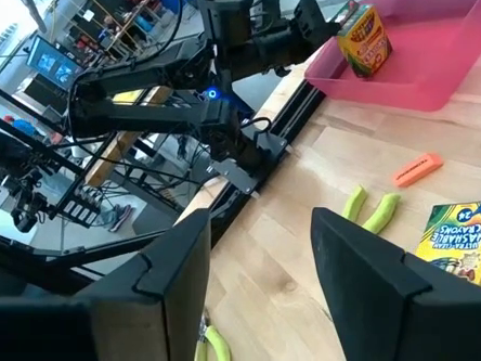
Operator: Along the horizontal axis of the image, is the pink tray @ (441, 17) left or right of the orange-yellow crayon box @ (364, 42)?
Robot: right
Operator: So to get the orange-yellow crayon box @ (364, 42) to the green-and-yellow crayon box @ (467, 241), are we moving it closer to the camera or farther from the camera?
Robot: closer
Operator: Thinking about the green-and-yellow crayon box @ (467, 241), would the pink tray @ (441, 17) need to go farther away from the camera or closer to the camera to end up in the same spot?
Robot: closer
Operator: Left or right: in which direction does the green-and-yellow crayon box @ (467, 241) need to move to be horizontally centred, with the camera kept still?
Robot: left
